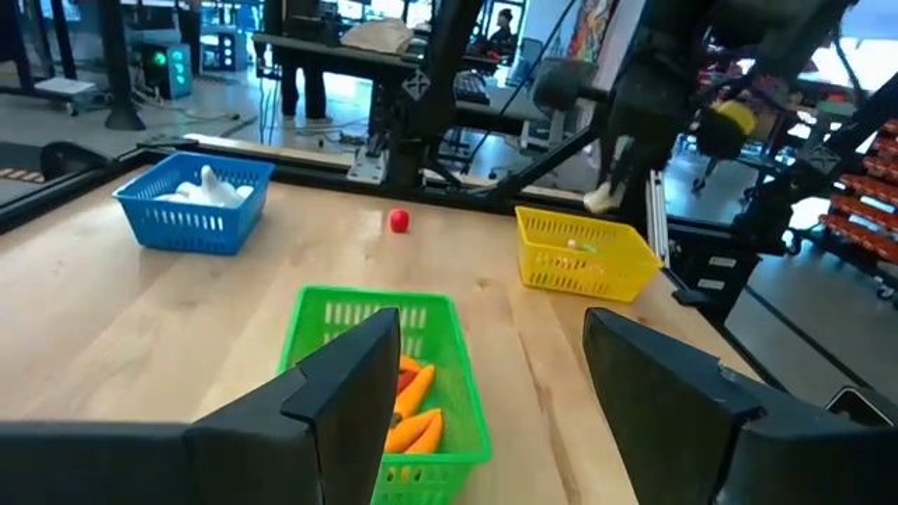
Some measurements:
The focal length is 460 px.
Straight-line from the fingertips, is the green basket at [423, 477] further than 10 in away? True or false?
false
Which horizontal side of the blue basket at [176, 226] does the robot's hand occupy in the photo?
right
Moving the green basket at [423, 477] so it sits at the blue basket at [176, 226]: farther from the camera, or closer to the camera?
farther
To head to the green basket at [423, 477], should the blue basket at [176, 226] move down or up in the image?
down
